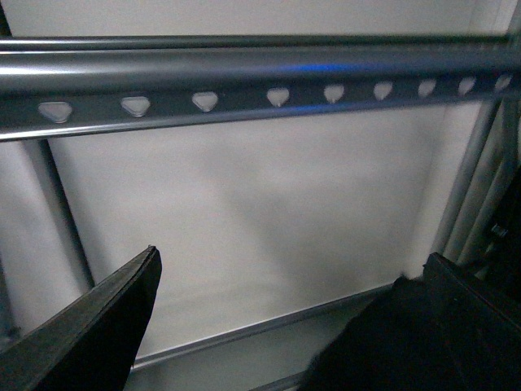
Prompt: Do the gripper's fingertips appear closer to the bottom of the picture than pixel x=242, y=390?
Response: no

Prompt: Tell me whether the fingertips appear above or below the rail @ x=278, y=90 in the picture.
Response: below

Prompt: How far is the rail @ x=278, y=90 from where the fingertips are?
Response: 20.3 cm

